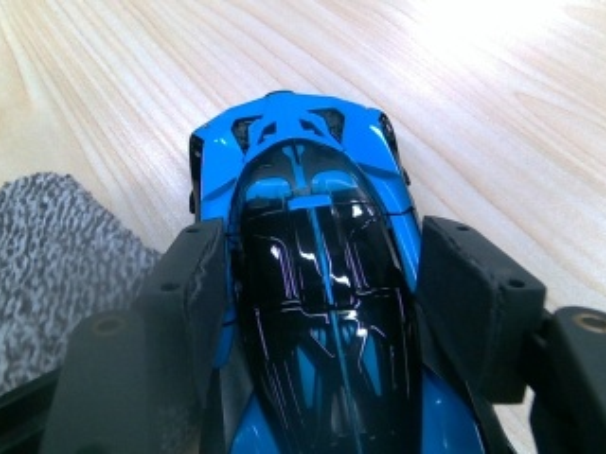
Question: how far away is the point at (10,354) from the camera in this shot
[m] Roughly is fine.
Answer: Estimated at 0.07 meters.

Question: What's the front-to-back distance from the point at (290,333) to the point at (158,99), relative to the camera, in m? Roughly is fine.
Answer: By about 0.08 meters.

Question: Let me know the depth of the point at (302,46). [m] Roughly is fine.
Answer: I'd say 0.19 meters.

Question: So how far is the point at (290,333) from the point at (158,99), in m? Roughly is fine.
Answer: I'd say 0.13 meters.

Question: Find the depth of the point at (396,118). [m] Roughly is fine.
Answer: Around 0.17 meters.

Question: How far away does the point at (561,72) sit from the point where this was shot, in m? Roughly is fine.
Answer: It's 0.18 meters away.

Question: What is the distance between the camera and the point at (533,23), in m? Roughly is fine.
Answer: 0.20 meters.

